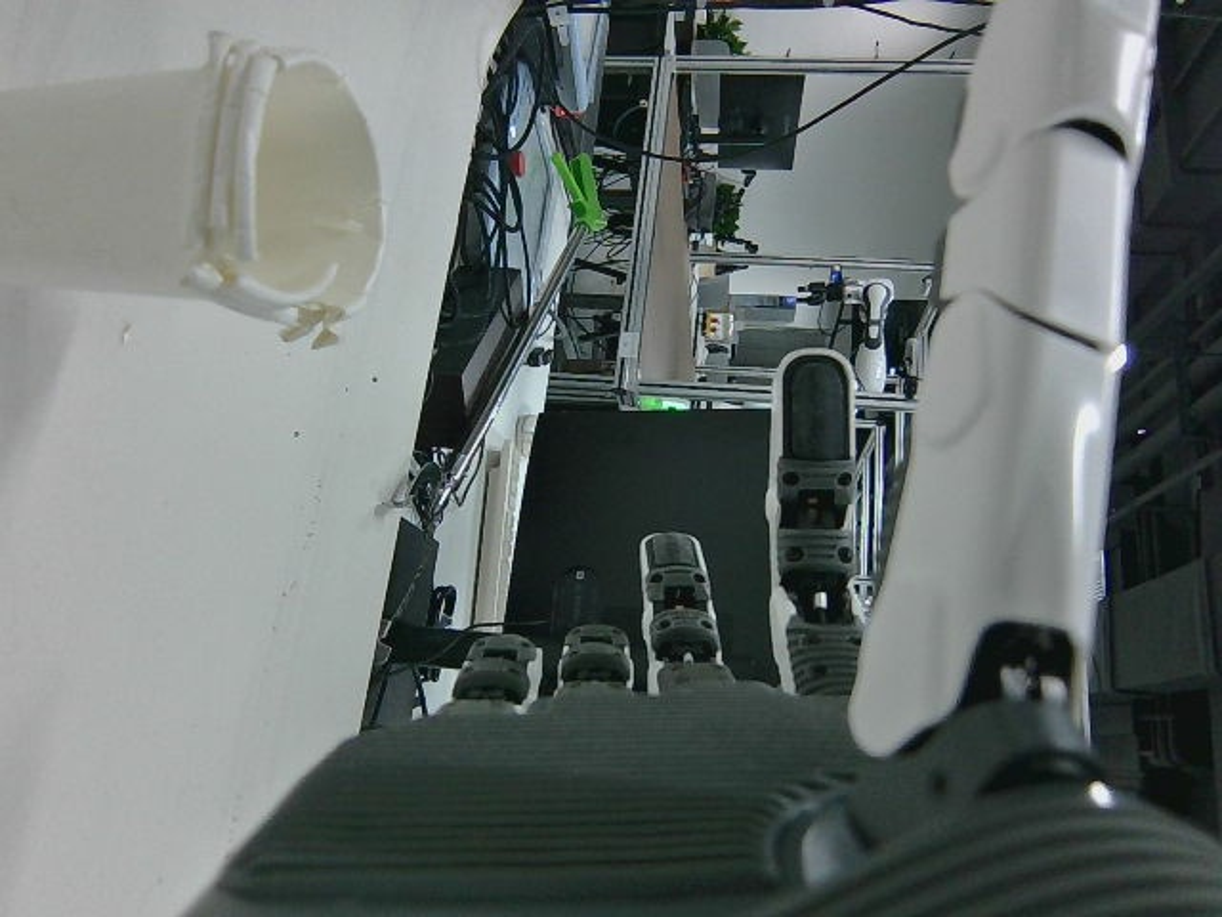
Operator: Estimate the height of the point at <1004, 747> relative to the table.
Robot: 0.259 meters
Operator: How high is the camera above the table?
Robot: 0.238 meters
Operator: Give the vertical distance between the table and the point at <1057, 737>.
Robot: 0.263 meters
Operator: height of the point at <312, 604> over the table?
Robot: 0.000 meters
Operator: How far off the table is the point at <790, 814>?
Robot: 0.243 meters
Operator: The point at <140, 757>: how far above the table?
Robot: 0.000 meters
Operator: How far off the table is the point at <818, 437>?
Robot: 0.253 meters
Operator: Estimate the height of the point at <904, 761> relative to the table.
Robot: 0.253 meters
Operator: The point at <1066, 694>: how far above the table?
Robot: 0.264 meters
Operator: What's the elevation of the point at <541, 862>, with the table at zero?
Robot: 0.223 meters
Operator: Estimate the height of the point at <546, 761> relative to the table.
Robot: 0.220 meters
